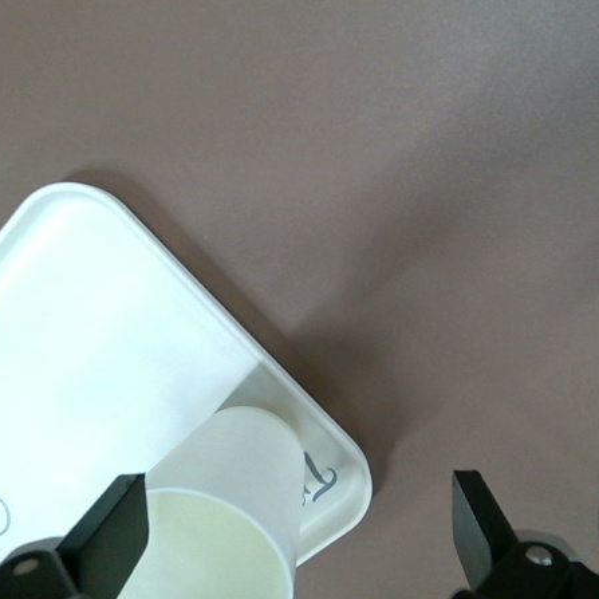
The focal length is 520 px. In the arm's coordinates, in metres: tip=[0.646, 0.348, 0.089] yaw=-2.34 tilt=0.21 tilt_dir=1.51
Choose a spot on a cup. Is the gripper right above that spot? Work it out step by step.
Cup: pixel (225, 491)
Where the gripper would land: (339, 370)
Error right in the picture ≈ -0.027 m
Error up in the picture ≈ -0.011 m
Picture right, in the arm's axes = (cos(yaw), sin(yaw)) = (cos(-2.34), sin(-2.34)) = (-0.696, -0.718)
Picture up, in the arm's axes = (-sin(yaw), cos(yaw)) = (0.718, -0.696)
Move = error right * picture right + error up * picture up = -0.027 * (-0.696, -0.718) + (-0.011) * (0.718, -0.696) = (0.011, 0.027) m
Goal = tip + move = (0.646, 0.348) + (0.011, 0.027) = (0.657, 0.375) m
Length of the move = sqrt(0.011^2 + 0.027^2) = 0.029 m
Lined up (within 0.02 m)? 0.029 >= 0.02, so no
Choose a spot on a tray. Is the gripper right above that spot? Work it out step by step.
Tray: pixel (77, 353)
Where the gripper would land: (339, 370)
Error right in the picture ≈ -0.132 m
Error up in the picture ≈ 0.004 m
Picture right, in the arm's axes = (cos(yaw), sin(yaw)) = (cos(-2.34), sin(-2.34)) = (-0.696, -0.718)
Picture up, in the arm's axes = (-sin(yaw), cos(yaw)) = (0.718, -0.696)
Move = error right * picture right + error up * picture up = -0.132 * (-0.696, -0.718) + 0.004 * (0.718, -0.696) = (0.095, 0.092) m
Goal = tip + move = (0.646, 0.348) + (0.095, 0.092) = (0.741, 0.440) m
Length of the move = sqrt(0.095^2 + 0.092^2) = 0.132 m
Lined up (within 0.02 m)? 0.132 >= 0.02, so no
